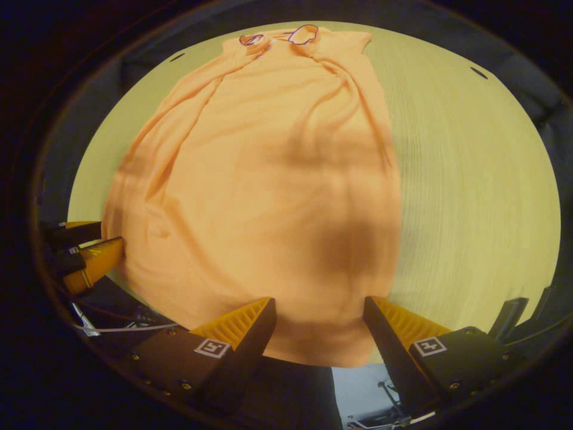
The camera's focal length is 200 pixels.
### Say the depth of the spot at pixel column 295, row 315. Use centimeters. Answer in JSON.
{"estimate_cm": 12.8}

### Say the depth of the spot at pixel column 401, row 322. Use centimeters. Answer in JSON.
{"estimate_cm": 8.3}

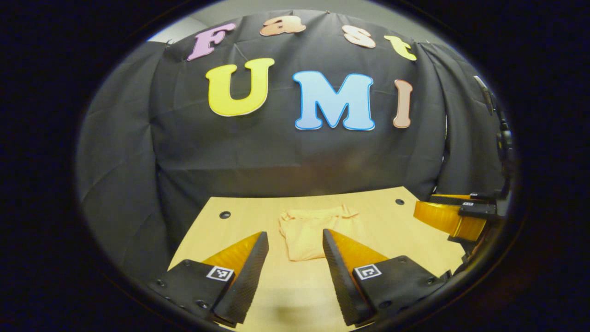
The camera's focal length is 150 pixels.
### Say the depth of the spot at pixel column 278, row 157. Use centimeters. Answer in JSON.
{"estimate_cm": 71.5}

### Say the depth of the spot at pixel column 328, row 93. Use centimeters. Answer in JSON.
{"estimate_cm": 58.0}

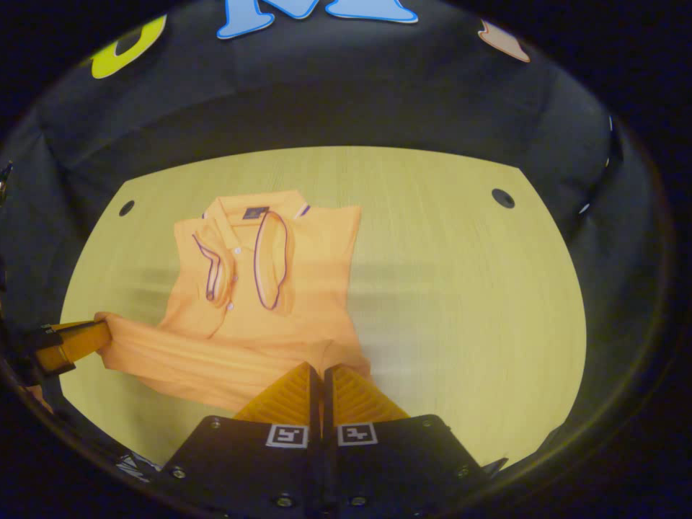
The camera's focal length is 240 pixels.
### Say the depth of the spot at pixel column 260, row 187. Use centimeters. Answer in JSON.
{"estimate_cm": 39.4}

### Say the depth of the spot at pixel column 359, row 257. Use centimeters. Answer in JSON.
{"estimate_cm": 31.1}

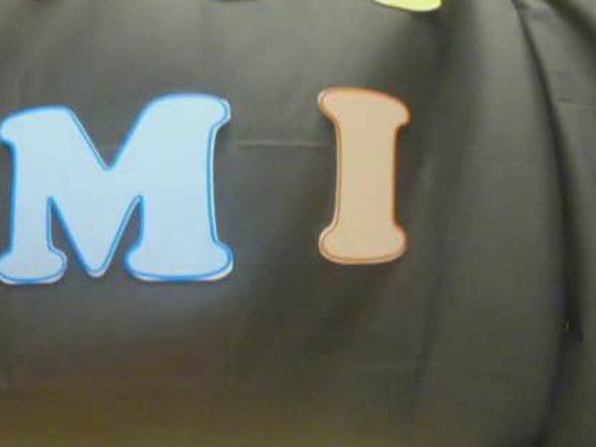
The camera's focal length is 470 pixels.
### Say the depth of the spot at pixel column 320, row 329. Use centimeters. Answer in JSON.
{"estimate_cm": 68.6}

### Say the depth of the spot at pixel column 206, row 325. Use centimeters. Answer in JSON.
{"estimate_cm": 63.6}

